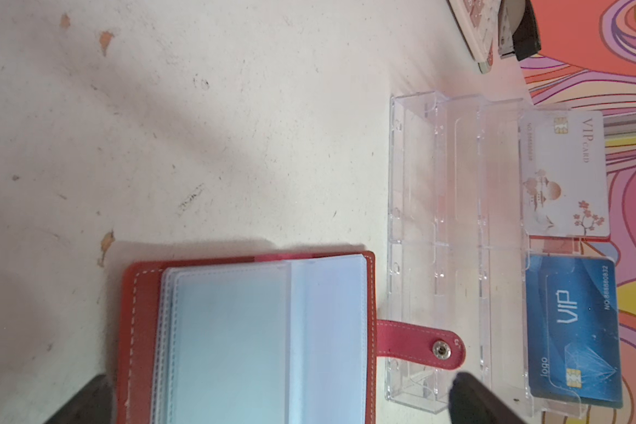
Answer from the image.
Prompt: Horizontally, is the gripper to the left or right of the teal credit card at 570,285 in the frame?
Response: left

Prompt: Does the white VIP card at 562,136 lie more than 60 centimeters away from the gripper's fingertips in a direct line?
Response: no

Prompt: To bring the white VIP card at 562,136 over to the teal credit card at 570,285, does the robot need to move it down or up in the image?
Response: down

